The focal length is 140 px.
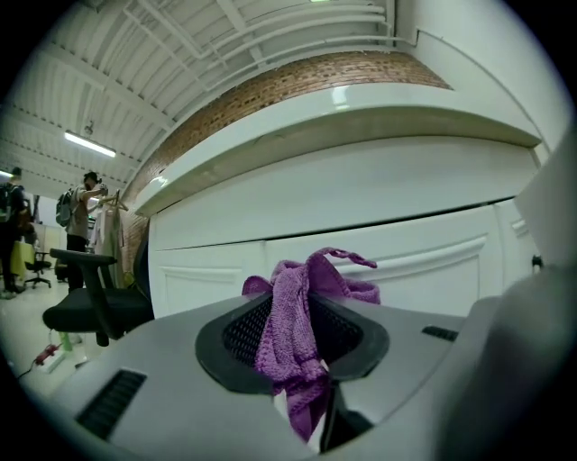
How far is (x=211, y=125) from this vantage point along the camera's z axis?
1.014 metres

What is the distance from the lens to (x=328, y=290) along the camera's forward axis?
0.353 feet

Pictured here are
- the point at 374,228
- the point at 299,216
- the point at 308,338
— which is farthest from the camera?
the point at 299,216

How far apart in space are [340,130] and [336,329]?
172mm

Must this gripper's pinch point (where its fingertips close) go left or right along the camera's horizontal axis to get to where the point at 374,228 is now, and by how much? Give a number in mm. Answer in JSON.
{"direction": "right", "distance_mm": 71}

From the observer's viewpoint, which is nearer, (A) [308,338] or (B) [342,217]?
(A) [308,338]

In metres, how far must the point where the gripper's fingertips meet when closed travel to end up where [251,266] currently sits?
0.066

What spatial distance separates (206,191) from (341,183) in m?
0.194

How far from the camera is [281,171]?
0.504 feet

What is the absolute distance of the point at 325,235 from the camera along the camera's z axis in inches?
5.05

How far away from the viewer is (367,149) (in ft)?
0.409

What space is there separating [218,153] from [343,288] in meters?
0.190

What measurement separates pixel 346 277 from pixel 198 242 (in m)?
0.205

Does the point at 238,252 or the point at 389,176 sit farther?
the point at 238,252

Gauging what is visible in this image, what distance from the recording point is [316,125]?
4.34 inches

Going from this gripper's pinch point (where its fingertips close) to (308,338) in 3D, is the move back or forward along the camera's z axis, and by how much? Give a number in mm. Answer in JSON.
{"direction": "back", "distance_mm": 20}

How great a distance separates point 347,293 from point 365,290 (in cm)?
2.2

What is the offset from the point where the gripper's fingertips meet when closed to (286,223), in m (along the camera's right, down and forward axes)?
(-0.011, -0.058, 0.033)

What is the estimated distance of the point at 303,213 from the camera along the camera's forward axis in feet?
0.454

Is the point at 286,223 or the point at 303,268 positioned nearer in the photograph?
the point at 303,268

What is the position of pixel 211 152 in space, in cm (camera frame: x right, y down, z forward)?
(-9.4, -9.1, 13.8)

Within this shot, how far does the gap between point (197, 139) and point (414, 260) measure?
1667 mm

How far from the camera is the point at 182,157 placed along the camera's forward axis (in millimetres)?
164

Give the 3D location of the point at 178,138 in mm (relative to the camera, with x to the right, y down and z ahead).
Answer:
(-1395, -1137, 1245)

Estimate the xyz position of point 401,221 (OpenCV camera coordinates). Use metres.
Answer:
(0.105, -0.006, 0.107)

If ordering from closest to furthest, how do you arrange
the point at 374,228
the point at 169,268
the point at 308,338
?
1. the point at 308,338
2. the point at 374,228
3. the point at 169,268

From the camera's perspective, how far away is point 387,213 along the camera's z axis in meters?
0.112
